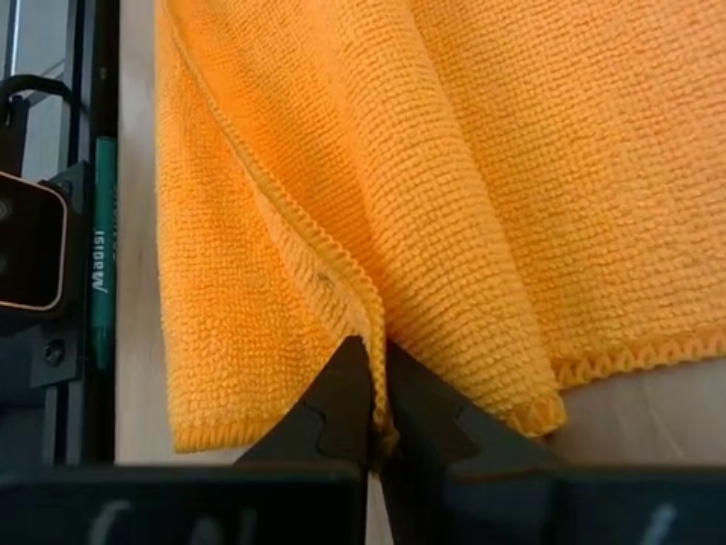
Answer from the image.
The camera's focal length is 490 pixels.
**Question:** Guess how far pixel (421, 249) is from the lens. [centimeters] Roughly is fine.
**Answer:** About 10 cm.

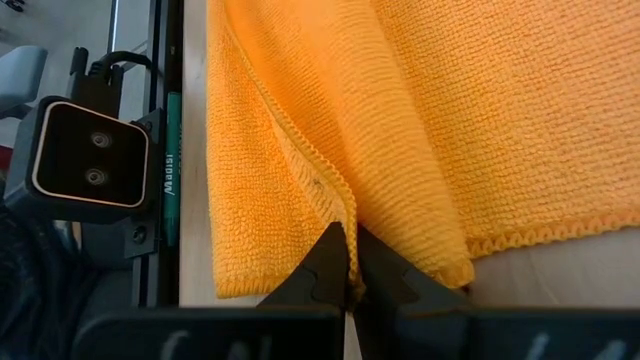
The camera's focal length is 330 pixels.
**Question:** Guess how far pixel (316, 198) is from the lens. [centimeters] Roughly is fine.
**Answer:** About 11 cm.

